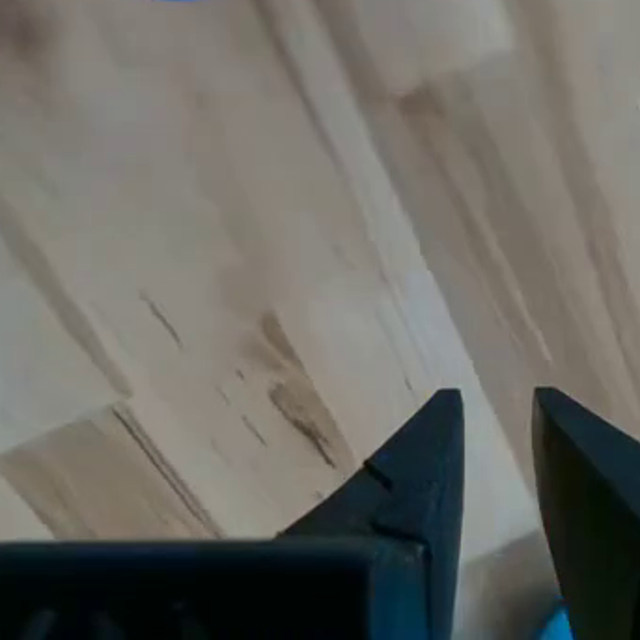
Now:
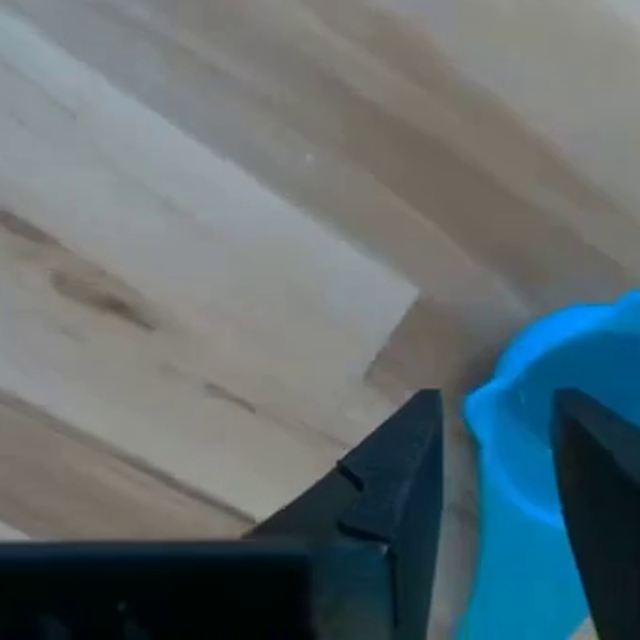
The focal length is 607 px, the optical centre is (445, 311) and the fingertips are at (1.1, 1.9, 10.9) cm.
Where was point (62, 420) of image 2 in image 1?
[198, 500]
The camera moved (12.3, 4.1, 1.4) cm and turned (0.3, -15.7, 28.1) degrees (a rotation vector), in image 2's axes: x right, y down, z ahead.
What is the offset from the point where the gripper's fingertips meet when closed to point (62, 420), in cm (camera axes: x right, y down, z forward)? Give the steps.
Match in image 1: (198, 500)
Lens distortion: small
Without the rotation = (198, 500) rotated by (-0.3, 15.7, -28.1) degrees = (481, 545)
Disparity in x = 481 − 62 = 419 px
Pixels from centre = 481 − 445 = 36 px
Depth = (focal length × move right − pixels from centre × move ahead) ÷ disparity = (607 × 12.3 − 36 × 1.4) ÷ 419 = (7466.1 − 50.4) ÷ 419 = 7415.7 ÷ 419 = 17.7 cm
Right of the camera = (x − centre x) × depth ÷ focal length = (62 − 445) × 17.7 ÷ 607 = -11.2 cm
Down from the camera = (y − centre y) × depth ÷ focal length = (420 − 311) × 17.7 ÷ 607 = 3.2 cm
From the fingertips = (right, down, depth) − fingertips = (-11.2, 3.2, 17.7) − (1.1, 1.9, 10.9) = (-12.3, 1.3, 6.8) cm
Is that point where the fingertips would close? no
